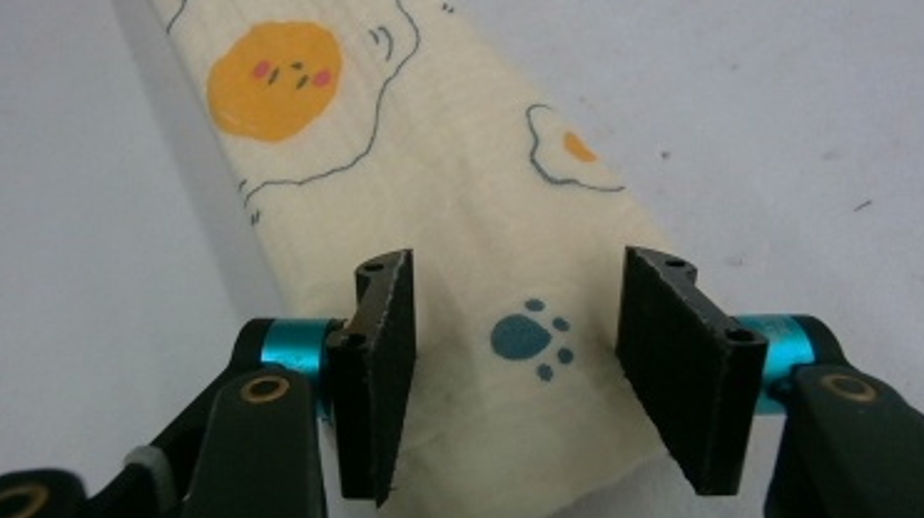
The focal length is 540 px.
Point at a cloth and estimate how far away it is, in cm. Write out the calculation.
Location: (399, 145)
Edge pixels: (278, 278), (580, 142)
Span in the image = √((580 - 278)² + (278 - 142)²) = 331 px
True span ≈ 7.5 cm
Distance = focal length × true span / span in the image = 540 × 7.5 / 331 = 12.2 cm
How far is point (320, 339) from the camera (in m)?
0.077
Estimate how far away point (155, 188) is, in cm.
14.6
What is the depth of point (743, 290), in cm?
11.3
